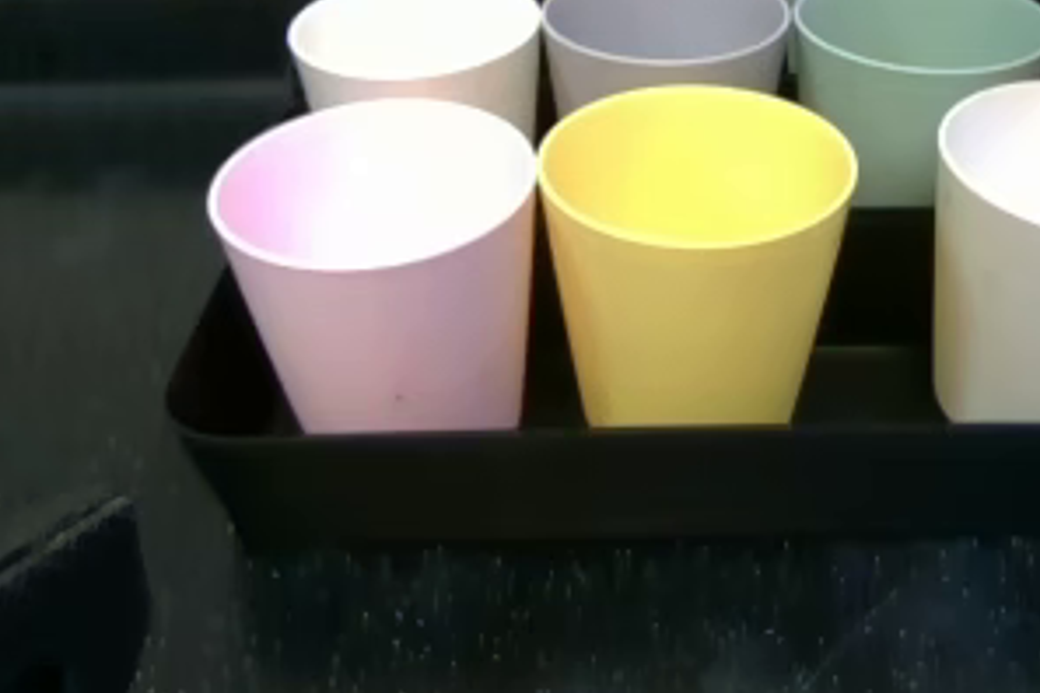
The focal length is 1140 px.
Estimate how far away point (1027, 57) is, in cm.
32.6
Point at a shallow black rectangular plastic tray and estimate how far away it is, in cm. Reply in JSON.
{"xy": [877, 470], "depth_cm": 27.6}
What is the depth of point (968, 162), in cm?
29.0
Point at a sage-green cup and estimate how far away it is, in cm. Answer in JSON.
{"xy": [922, 36], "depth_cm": 36.6}
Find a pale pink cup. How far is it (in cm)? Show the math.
Location: (372, 208)
Edges: (371, 103), (371, 428)
Apparent span = 428 - 103 = 325 px
Physical span ≈ 8.2 cm
Distance from the camera = focal length * physical span / apparent span = 1140 * 8.2 / 325 = 28.8 cm
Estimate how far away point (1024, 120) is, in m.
0.292
